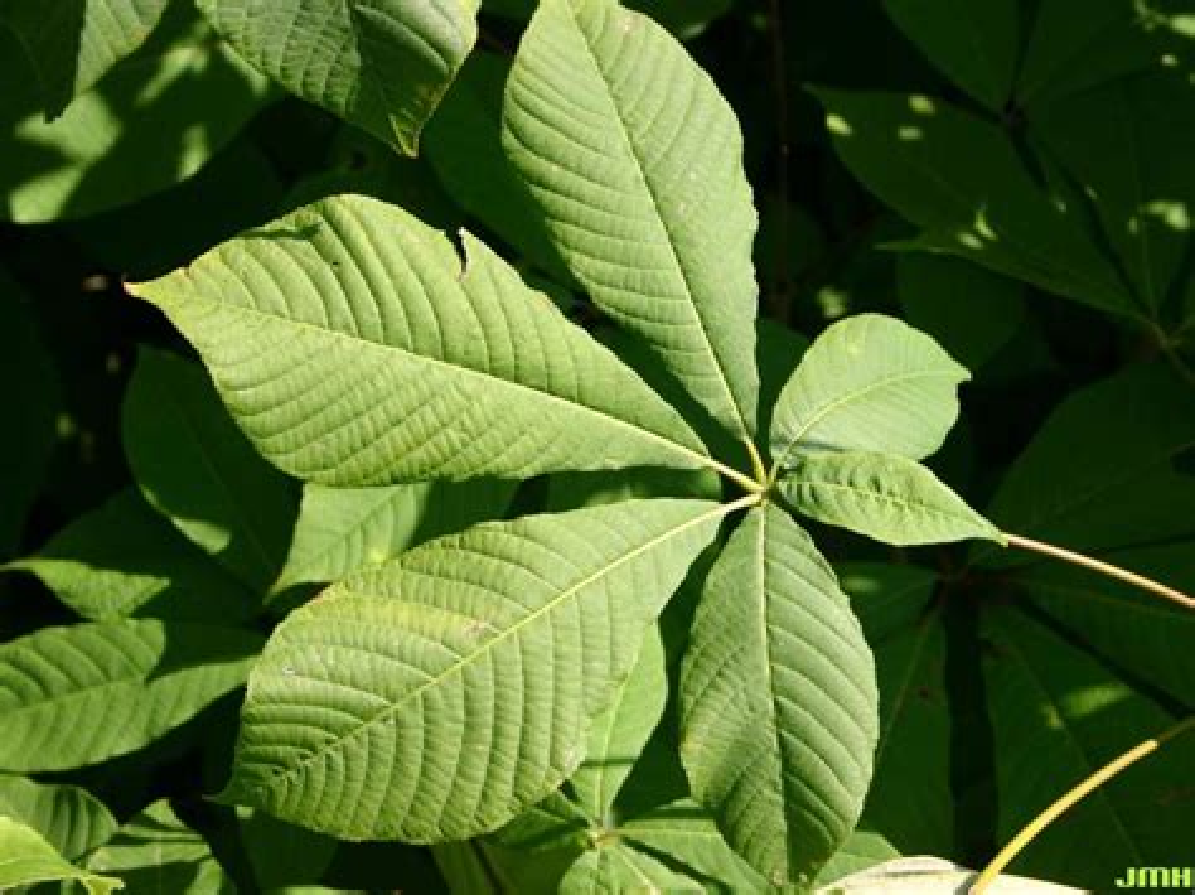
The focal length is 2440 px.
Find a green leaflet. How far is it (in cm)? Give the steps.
Position in the image: (407, 359)
Edge pixels: (134, 288), (699, 444)
Span in the image = sqrt((699 - 134)^2 + (444 - 288)^2) = 586 px
Real span ≈ 13.3 cm
Depth = focal length * real span / span in the image = 2440 * 13.3 / 586 = 55.4 cm
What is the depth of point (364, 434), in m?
0.551
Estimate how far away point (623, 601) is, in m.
0.554
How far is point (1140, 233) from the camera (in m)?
0.739
